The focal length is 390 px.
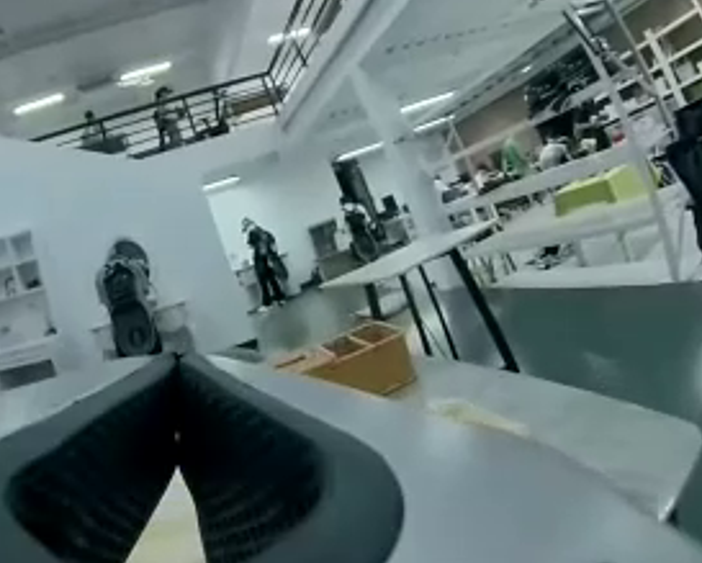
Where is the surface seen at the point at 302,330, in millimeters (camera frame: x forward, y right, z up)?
(4361, -506, -533)

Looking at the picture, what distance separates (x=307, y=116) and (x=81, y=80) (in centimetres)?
560.5

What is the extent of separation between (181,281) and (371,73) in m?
2.97

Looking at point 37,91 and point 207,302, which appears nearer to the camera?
point 207,302

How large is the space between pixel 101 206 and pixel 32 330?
151.4 centimetres

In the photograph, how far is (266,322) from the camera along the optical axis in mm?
5213

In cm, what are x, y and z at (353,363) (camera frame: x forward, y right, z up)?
(70.5, 0.7, -13.9)

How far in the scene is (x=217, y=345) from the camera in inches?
158.07

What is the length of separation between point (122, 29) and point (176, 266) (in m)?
5.33

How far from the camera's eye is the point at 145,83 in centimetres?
712.7

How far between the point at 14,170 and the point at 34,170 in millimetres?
247

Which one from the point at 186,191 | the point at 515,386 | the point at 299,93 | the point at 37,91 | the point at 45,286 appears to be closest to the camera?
the point at 515,386

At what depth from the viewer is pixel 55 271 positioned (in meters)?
3.20

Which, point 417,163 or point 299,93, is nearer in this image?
point 417,163

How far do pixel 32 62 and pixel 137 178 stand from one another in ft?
15.69

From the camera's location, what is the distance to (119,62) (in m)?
6.25

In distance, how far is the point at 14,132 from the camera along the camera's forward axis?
5781mm

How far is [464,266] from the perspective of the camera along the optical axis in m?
2.04

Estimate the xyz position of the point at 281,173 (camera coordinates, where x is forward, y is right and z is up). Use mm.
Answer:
(6634, -1144, 1861)

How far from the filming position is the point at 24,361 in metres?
2.76

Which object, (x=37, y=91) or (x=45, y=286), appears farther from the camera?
(x=37, y=91)

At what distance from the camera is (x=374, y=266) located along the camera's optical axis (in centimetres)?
229.6

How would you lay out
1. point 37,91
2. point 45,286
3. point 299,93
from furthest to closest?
point 37,91
point 299,93
point 45,286
